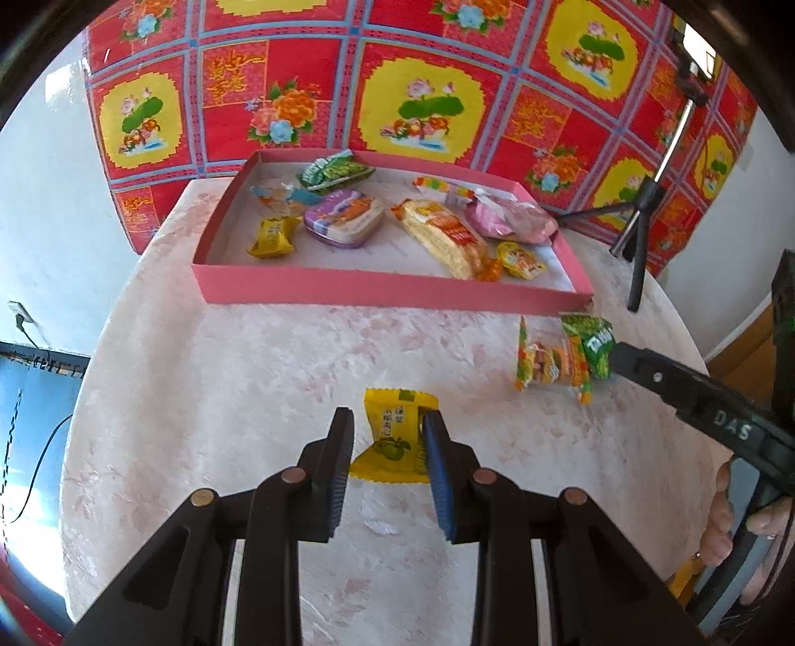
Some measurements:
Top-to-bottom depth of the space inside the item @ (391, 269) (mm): 31
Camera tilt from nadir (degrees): 39
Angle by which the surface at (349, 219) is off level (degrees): 4
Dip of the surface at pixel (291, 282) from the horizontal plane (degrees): 88
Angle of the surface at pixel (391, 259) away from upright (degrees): 89
